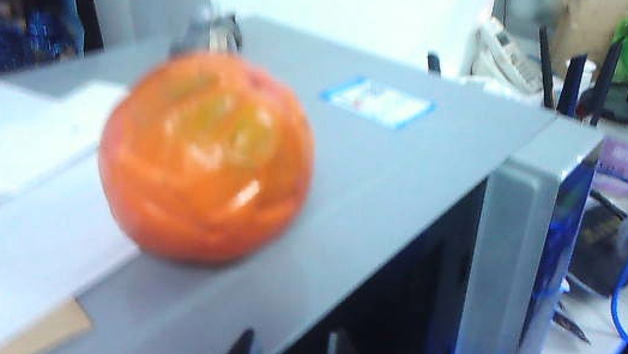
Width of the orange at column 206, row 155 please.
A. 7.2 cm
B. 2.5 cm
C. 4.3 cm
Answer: A
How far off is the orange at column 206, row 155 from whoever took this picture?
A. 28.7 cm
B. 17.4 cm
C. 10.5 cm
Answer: B
